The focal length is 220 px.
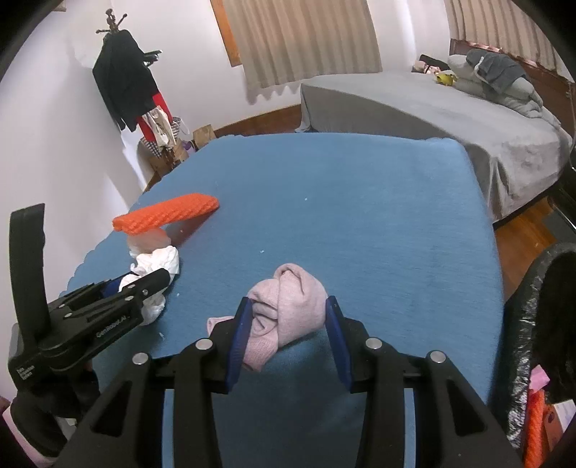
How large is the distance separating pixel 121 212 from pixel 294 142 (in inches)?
50.82

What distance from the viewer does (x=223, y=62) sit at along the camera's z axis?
62.69 inches

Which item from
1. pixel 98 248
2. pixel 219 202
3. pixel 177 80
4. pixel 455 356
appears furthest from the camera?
pixel 177 80

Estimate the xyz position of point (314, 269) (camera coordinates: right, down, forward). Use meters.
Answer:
(0.021, 0.020, 0.177)

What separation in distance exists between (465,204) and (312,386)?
0.234 m

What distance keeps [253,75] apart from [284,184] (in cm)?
221.1

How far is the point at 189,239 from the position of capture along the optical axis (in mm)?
245

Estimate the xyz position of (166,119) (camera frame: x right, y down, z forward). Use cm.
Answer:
(-90.6, -93.5, 126.6)

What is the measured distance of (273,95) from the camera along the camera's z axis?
1977 mm

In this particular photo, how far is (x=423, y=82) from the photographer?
105.0cm

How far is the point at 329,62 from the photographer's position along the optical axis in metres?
1.746

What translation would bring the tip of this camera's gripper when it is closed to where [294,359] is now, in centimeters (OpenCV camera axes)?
(0.3, 3.9, 0.2)

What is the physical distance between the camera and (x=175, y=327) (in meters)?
0.166

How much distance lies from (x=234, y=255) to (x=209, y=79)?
2.381 m

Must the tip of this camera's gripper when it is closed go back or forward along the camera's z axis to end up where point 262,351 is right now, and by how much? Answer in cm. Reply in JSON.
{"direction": "back", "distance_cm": 2.4}

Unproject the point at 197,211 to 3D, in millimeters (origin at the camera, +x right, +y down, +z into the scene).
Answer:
(-105, -39, 240)

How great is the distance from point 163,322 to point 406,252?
0.734 ft

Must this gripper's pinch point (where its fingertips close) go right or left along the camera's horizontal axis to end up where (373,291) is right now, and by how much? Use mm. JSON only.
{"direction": "right", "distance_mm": 61}

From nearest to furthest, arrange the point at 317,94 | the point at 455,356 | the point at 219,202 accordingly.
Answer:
the point at 455,356 → the point at 219,202 → the point at 317,94

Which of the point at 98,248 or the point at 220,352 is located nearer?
the point at 220,352

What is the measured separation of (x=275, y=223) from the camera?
22.7 centimetres

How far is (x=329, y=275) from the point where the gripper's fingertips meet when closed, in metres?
0.053

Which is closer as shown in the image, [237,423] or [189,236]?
[237,423]

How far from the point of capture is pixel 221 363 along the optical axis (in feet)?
0.220

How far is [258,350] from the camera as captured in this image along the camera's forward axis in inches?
4.12

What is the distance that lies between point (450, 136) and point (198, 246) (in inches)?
27.91
